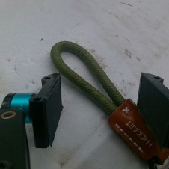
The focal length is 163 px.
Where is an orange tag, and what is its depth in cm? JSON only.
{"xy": [137, 134], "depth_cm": 9.6}
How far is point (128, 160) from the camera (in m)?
0.098
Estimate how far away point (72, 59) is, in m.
0.127
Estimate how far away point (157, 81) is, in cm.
8.5
